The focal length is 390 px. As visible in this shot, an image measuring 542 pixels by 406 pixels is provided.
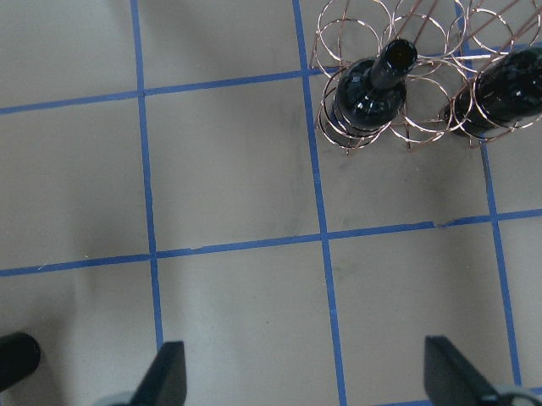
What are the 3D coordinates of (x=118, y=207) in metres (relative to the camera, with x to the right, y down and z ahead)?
(-0.225, 0.010, 0.561)

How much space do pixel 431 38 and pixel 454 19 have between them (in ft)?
0.148

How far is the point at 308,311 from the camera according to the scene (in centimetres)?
54.1

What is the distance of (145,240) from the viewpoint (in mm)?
556

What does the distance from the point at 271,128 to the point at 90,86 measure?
0.275 m

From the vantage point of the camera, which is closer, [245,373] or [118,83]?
[245,373]

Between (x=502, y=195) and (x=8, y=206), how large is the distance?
706 millimetres

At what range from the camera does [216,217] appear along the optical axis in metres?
0.555

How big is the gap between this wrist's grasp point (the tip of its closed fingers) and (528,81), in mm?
371

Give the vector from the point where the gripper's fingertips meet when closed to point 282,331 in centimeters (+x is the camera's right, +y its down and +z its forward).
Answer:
(-0.2, 12.2, 38.1)

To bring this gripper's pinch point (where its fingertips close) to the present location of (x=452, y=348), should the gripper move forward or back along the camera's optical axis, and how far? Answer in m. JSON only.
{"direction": "back", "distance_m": 0.026}

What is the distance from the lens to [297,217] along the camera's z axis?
1.810 feet

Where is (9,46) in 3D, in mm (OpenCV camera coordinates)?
(-401, -233, 584)

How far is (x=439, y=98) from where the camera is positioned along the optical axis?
55.7cm

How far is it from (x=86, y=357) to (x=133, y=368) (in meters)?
0.068

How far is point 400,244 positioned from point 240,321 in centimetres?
24.6

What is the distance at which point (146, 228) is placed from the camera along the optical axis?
0.557 meters

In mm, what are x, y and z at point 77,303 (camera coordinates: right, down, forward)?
(-281, 146, 553)

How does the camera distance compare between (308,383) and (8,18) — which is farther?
(8,18)

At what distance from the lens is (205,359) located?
1.775 ft

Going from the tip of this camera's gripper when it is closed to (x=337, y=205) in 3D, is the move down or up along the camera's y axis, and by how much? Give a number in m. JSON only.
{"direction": "up", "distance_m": 0.053}

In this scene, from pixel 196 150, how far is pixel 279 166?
0.399ft

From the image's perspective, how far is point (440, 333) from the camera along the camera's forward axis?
0.534m

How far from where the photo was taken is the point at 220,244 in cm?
55.2
